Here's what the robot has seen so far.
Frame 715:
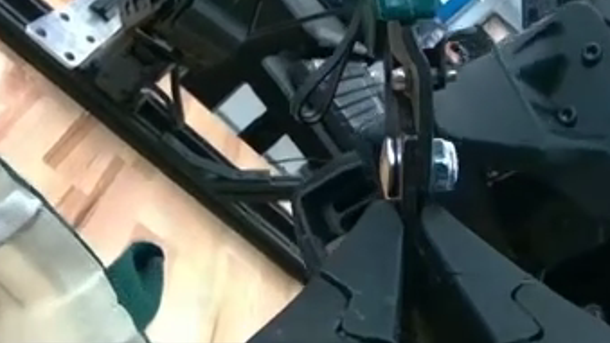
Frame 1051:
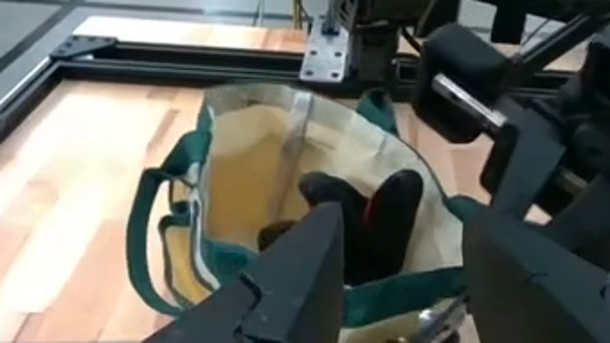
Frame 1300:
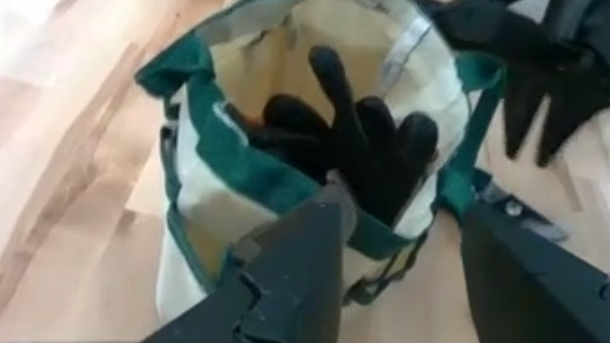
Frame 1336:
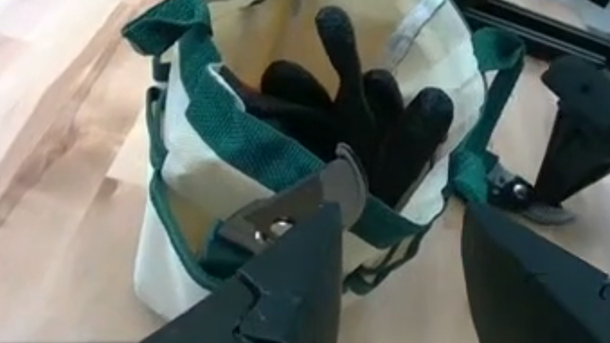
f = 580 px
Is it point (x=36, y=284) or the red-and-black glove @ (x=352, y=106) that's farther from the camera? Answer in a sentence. I'd go with point (x=36, y=284).
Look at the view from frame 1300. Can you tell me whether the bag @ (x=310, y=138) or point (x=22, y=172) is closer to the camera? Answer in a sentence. The bag @ (x=310, y=138) is in front.
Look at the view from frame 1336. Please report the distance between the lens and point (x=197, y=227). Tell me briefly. 8.7 inches or so.
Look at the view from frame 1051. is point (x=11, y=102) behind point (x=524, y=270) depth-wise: yes
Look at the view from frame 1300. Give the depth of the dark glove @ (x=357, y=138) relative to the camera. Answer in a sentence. It's roughly 10.7 inches from the lens.
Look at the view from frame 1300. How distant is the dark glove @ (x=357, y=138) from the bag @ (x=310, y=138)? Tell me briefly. ~0.9 inches
